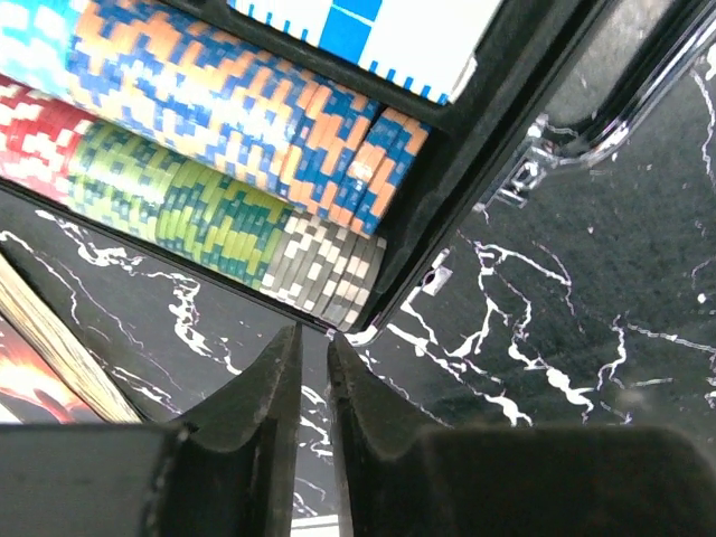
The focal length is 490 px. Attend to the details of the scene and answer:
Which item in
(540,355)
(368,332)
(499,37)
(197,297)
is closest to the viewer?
(499,37)

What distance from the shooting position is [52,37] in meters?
0.125

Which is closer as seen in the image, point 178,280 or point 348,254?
point 348,254

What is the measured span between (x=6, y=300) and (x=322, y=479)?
9.84 inches

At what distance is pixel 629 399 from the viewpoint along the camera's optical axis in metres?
0.237

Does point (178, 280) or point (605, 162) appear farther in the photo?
point (178, 280)

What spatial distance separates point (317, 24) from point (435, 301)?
13.2 centimetres

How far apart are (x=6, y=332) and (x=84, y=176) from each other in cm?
21.8

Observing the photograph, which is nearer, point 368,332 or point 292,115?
point 292,115

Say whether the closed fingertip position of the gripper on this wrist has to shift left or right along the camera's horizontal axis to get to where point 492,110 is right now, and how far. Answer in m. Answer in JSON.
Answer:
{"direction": "right", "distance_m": 0.046}

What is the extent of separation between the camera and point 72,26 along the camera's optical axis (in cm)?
12.4

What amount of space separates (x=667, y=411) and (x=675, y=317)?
0.062 meters

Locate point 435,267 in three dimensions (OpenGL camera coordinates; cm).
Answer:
(2.6, 0.0, -16.5)

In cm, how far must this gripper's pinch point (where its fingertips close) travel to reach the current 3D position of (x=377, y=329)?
4.8

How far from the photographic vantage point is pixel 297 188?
0.458ft

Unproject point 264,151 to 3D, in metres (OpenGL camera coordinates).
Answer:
(-0.026, 0.033, -0.134)

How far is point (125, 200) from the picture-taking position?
0.517ft

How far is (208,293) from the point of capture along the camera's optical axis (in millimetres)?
252

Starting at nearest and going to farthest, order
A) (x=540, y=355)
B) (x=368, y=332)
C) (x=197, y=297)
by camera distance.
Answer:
1. (x=368, y=332)
2. (x=540, y=355)
3. (x=197, y=297)

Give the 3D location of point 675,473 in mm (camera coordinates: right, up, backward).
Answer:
(21, -13, -33)

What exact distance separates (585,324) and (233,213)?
0.154 m

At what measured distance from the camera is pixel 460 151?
128 mm

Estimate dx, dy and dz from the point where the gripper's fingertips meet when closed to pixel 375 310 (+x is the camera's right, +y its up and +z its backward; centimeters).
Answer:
(2.0, 0.3, -3.5)

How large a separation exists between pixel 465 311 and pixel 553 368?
0.172 ft

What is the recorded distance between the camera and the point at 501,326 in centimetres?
22.3

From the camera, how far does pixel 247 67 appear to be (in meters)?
0.131

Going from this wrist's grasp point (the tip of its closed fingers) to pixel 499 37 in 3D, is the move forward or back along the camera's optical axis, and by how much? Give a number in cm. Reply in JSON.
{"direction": "back", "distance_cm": 2.6}
